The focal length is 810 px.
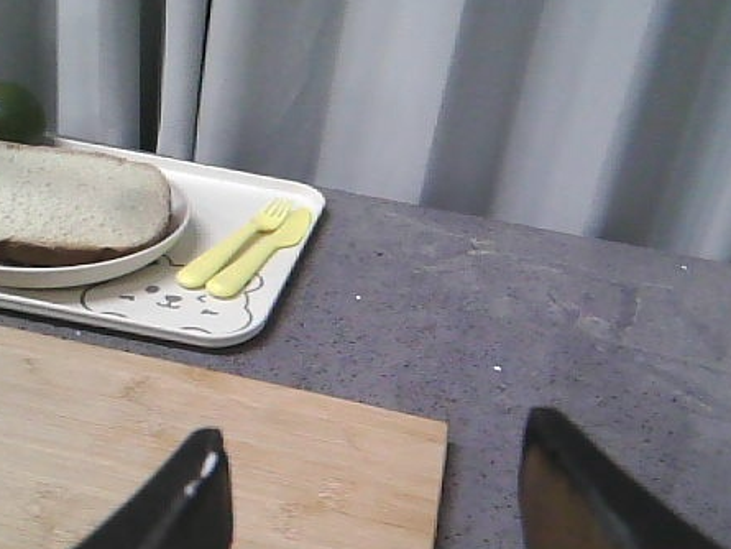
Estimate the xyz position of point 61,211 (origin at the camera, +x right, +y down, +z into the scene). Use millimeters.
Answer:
(-204, -43, 546)

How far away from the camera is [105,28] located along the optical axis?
736 millimetres

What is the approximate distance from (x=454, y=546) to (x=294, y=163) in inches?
19.12

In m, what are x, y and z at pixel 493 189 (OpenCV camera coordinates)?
(0.124, -0.082, 0.778)

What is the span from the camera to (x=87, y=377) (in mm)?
445

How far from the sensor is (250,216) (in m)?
0.68

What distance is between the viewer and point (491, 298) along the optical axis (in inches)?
24.48

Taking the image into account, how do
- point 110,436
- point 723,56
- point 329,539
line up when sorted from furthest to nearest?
point 723,56
point 110,436
point 329,539

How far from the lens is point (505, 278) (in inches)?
25.68

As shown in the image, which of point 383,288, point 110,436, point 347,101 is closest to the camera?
point 110,436

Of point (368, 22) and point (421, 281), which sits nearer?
point (421, 281)

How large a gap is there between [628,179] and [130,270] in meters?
0.45

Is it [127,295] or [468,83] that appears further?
[468,83]

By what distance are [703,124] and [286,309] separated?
1.370 ft

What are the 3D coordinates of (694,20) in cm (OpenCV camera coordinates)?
(27.7, -21.4, 68.2)

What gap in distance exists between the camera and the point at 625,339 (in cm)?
59.4

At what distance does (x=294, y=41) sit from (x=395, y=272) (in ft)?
0.85

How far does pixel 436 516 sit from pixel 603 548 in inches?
12.72

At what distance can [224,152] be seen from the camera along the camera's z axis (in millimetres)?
784

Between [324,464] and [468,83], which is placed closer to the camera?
[324,464]

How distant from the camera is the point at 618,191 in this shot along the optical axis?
0.75 m

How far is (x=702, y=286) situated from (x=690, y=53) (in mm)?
201

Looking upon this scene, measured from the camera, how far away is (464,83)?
0.73m
